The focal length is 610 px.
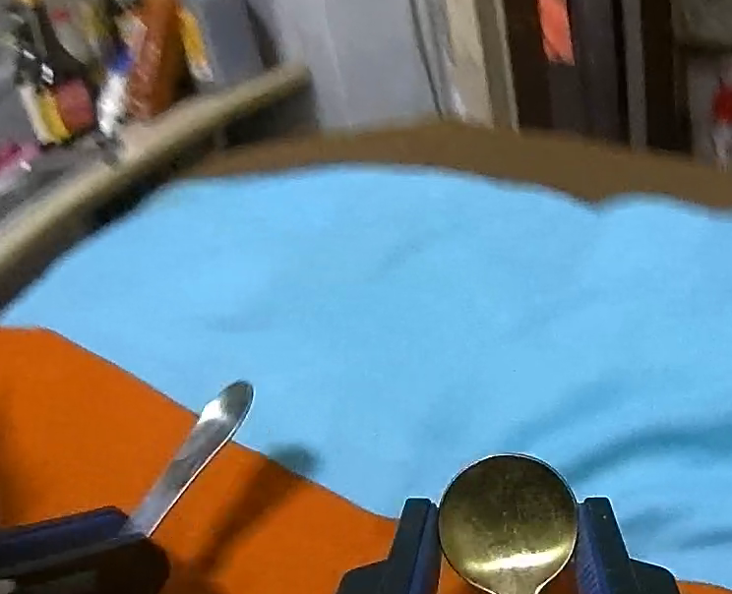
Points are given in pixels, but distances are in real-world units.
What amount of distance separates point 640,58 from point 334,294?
140.8cm

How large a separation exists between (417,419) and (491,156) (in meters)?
0.165

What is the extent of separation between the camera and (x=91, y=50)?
83.3cm

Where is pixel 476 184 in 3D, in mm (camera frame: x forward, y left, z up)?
(264, -48, 51)

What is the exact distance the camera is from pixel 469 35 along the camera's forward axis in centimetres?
61.7

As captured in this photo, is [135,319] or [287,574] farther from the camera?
[135,319]

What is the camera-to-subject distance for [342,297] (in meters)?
0.245

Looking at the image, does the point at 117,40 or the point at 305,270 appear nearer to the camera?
the point at 305,270

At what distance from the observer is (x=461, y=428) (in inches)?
7.16

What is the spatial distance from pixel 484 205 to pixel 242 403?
0.135 metres

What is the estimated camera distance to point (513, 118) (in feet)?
2.276

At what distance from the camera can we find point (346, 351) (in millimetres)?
224

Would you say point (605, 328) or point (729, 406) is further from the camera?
point (605, 328)

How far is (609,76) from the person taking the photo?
1.159 metres

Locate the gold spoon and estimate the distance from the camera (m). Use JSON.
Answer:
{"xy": [509, 526], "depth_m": 0.111}

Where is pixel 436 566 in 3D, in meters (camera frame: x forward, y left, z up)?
(0.103, -0.012, -0.050)

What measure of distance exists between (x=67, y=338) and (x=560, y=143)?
0.284 metres

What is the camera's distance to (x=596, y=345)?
0.595 ft
